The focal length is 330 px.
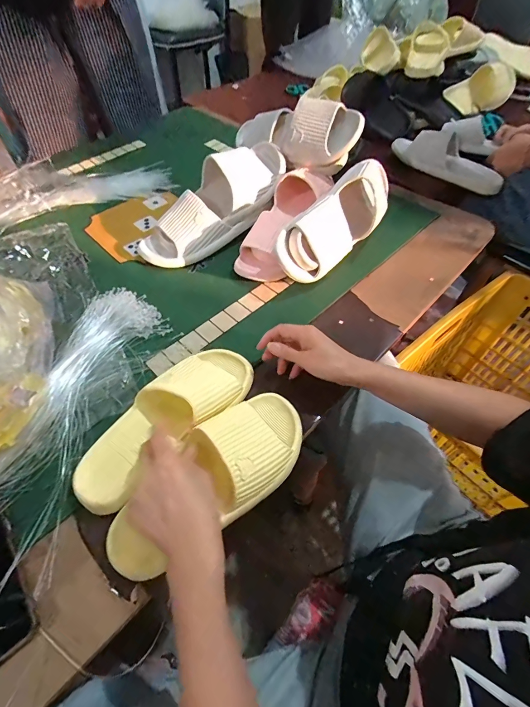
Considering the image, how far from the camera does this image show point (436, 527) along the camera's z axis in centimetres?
44.4

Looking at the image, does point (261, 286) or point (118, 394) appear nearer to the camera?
point (118, 394)

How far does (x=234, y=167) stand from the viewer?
60.5 cm

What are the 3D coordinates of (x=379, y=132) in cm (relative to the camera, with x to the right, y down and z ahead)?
(30.5, -58.7, 88.5)

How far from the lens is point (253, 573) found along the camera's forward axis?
0.78 meters

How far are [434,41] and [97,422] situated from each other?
1.21 metres

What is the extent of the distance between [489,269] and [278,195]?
919 mm

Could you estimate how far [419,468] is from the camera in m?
0.48

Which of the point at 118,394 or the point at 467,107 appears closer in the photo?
the point at 118,394

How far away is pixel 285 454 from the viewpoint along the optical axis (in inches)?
15.31

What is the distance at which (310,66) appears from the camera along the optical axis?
1245 mm

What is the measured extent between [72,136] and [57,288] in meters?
0.64

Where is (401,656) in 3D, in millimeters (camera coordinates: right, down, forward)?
(106, 236, 260)

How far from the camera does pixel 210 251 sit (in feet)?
2.08

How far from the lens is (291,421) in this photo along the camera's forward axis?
1.394 feet

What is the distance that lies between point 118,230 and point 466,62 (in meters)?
1.18

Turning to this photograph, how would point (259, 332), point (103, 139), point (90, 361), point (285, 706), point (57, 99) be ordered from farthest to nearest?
1. point (103, 139)
2. point (57, 99)
3. point (259, 332)
4. point (90, 361)
5. point (285, 706)

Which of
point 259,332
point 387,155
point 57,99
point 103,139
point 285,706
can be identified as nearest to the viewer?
point 285,706

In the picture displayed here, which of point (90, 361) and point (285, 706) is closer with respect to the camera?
point (285, 706)

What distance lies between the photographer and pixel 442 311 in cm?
121.8

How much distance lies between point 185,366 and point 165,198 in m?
0.51

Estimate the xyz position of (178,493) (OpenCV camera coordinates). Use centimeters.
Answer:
(-7.5, 12.1, 29.0)

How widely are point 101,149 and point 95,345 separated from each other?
803 millimetres
